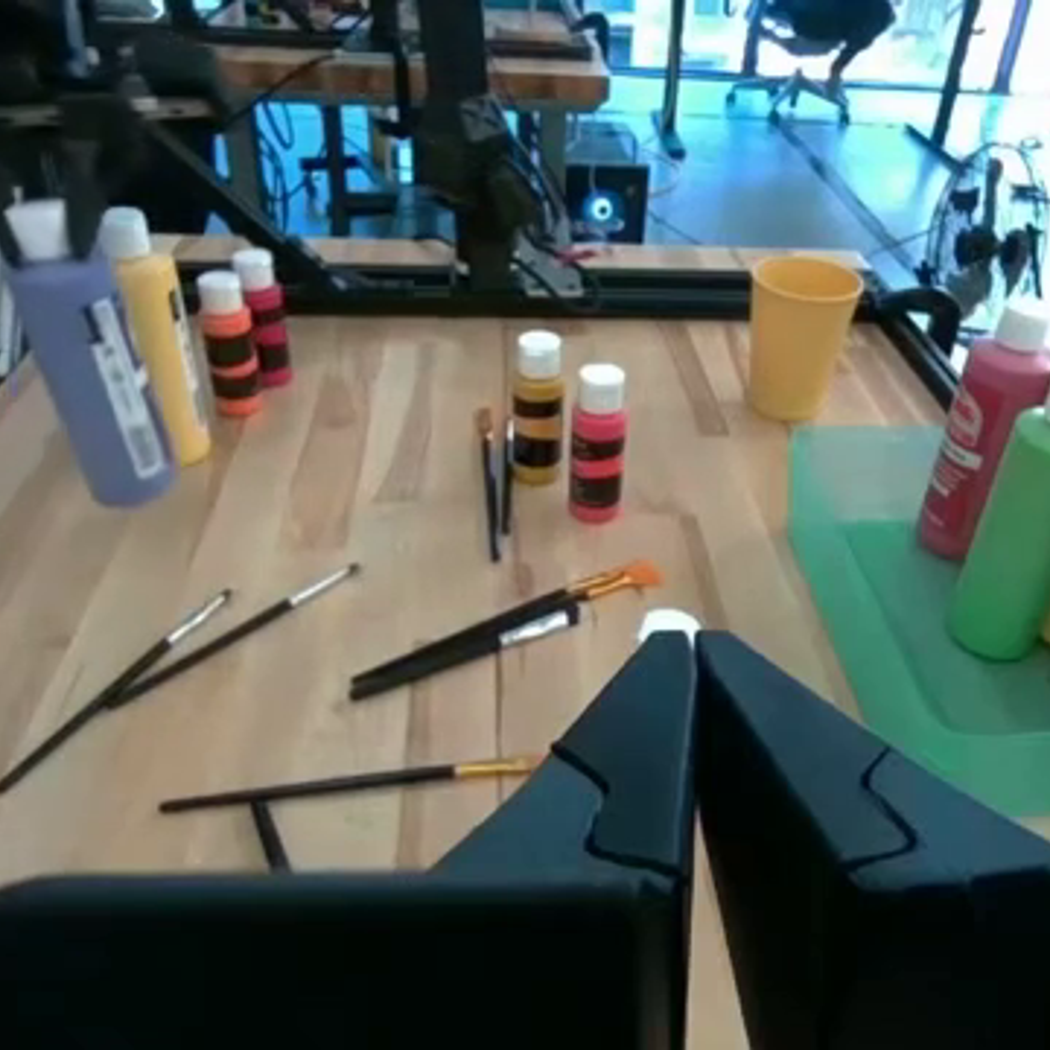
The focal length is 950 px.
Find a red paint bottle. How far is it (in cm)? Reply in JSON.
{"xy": [596, 479], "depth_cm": 57.9}
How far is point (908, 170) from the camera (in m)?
3.98
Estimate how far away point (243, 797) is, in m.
0.41
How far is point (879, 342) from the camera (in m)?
0.84
